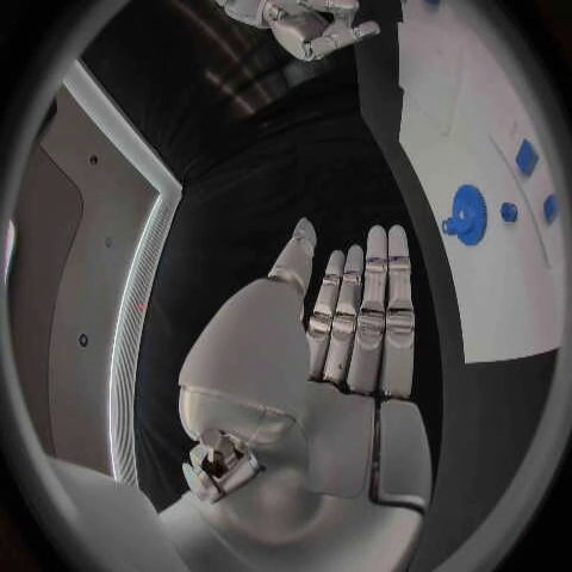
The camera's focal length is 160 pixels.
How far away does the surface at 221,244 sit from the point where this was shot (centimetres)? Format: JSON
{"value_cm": 99.1}
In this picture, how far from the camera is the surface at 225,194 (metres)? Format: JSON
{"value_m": 1.118}
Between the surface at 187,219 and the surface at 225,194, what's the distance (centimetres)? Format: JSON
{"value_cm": 47.0}
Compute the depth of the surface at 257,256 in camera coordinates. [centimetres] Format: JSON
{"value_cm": 84.8}
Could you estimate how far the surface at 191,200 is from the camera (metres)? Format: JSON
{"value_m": 1.347}
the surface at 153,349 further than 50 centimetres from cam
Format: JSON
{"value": true}
